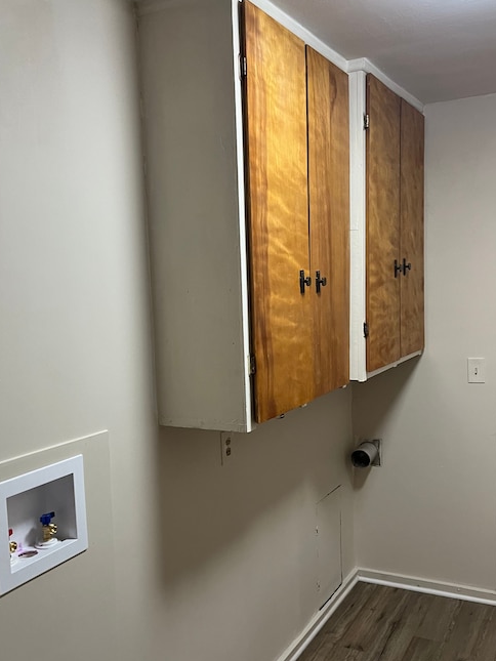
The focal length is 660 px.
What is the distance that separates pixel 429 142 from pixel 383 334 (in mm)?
1069

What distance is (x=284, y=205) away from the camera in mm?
1934

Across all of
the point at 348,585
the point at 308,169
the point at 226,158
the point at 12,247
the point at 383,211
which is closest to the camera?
the point at 12,247

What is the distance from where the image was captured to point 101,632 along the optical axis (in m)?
1.69

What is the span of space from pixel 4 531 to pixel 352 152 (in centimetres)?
173

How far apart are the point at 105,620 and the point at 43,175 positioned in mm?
1122

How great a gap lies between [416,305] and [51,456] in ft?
6.60

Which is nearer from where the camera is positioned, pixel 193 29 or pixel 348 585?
pixel 193 29

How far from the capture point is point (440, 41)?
2277 mm

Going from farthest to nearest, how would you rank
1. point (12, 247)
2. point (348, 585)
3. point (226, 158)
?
point (348, 585), point (226, 158), point (12, 247)

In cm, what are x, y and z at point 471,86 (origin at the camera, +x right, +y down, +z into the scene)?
(95, -103, 285)

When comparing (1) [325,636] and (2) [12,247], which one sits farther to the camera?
(1) [325,636]

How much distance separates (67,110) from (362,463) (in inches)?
90.3

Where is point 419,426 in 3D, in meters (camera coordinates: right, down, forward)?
(0.85, 0.48, 3.28)

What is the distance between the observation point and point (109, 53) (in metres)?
1.75

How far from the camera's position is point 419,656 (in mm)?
2721

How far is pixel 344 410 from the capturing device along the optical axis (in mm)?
3359

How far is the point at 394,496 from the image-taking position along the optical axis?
3.37m

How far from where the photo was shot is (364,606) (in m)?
3.17

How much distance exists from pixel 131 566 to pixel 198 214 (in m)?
0.98

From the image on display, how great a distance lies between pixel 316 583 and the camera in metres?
2.97

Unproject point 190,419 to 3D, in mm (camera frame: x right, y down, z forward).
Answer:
(-165, 254, 1884)

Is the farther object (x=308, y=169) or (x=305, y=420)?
(x=305, y=420)
